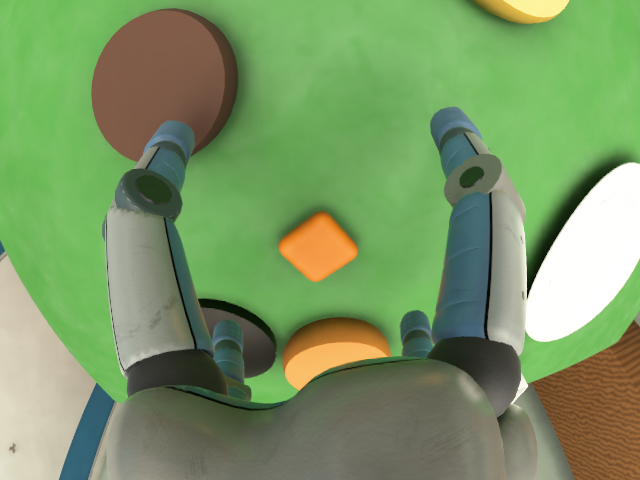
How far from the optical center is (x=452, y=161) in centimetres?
8.7

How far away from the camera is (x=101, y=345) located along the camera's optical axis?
0.943 feet

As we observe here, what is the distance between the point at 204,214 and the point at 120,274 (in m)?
0.15

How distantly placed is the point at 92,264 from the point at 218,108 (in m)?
0.21

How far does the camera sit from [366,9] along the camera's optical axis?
129 millimetres

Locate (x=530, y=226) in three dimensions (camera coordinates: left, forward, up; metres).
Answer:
(-0.195, 0.212, 0.012)

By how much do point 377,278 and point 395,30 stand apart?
0.615 feet

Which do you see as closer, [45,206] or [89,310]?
[45,206]

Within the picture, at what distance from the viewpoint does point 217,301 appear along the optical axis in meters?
0.24

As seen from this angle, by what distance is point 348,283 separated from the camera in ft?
0.77

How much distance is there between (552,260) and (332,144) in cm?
23.7

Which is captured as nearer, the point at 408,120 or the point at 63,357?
the point at 408,120

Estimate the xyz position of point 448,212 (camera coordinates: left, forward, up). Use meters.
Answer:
(-0.099, 0.203, 0.021)

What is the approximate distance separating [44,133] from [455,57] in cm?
32.4

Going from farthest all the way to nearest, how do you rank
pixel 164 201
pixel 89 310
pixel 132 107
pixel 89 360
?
pixel 89 360
pixel 89 310
pixel 132 107
pixel 164 201

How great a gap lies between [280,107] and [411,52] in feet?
0.30

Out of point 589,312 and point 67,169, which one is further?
point 589,312

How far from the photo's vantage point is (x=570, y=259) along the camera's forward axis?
0.755ft

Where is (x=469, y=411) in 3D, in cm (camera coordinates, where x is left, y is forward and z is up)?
(-1.8, 2.7, -2.1)

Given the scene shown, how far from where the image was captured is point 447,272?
63mm

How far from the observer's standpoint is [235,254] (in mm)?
216

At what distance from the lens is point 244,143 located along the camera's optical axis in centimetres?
17.2

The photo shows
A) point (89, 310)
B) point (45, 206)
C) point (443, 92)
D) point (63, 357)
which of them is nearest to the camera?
point (443, 92)
